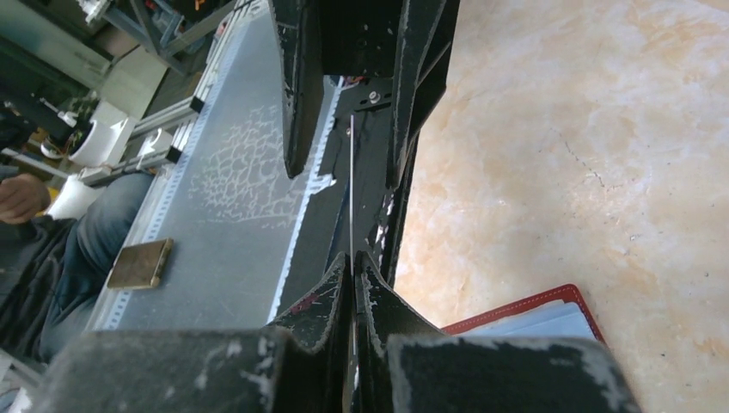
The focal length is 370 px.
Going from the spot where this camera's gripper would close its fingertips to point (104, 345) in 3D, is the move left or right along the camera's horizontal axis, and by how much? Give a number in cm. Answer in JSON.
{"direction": "left", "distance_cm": 1.9}

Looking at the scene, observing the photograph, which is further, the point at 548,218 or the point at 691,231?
the point at 548,218

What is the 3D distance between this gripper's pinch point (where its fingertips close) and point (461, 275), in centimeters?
17.2

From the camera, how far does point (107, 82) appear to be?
3.18 m

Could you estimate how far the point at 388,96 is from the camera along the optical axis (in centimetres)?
43.2

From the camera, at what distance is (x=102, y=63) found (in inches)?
124.05

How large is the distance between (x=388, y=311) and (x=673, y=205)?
0.796 ft

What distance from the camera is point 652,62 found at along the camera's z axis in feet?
0.92

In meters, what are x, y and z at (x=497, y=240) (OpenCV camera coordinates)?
(0.104, 0.025, 0.293)

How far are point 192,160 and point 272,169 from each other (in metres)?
0.26

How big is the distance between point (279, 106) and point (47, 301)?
0.74 meters

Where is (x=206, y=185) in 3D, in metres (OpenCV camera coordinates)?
(-0.259, -0.039, 0.609)

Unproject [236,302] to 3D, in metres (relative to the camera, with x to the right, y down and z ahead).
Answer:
(-0.151, 0.110, 0.436)

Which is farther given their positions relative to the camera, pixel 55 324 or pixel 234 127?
pixel 55 324

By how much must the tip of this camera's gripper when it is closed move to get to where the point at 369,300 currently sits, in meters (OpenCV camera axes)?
(0.005, 0.003, -0.055)

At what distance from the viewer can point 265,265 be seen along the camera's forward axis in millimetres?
434

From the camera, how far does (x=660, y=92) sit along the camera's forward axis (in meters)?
0.27

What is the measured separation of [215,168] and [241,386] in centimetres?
63.7

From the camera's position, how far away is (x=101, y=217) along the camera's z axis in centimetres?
80.5

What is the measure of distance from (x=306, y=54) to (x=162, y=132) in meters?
0.77

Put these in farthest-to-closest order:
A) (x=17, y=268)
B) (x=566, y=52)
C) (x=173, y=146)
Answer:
(x=17, y=268) → (x=173, y=146) → (x=566, y=52)

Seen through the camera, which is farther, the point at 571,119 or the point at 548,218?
the point at 571,119

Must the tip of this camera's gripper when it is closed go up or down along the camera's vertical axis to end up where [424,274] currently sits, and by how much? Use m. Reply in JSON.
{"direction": "down", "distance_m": 0.035}

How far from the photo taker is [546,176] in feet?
0.95

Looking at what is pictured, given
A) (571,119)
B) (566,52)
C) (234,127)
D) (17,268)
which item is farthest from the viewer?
(17,268)

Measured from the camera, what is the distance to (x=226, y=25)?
3.020ft

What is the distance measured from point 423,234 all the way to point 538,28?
23.1 cm
